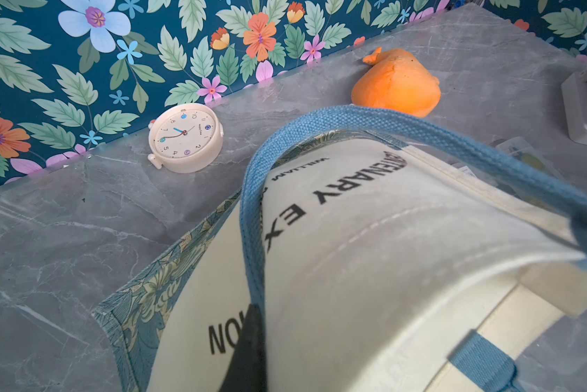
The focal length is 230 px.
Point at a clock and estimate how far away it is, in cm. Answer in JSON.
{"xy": [187, 131], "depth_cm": 42.1}
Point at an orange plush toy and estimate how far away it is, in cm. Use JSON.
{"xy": [397, 86], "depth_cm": 35.0}
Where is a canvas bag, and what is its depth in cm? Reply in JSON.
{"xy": [444, 289], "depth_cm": 5.5}
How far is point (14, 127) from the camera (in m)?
0.398
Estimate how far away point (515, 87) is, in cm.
45.2
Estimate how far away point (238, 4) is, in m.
0.406
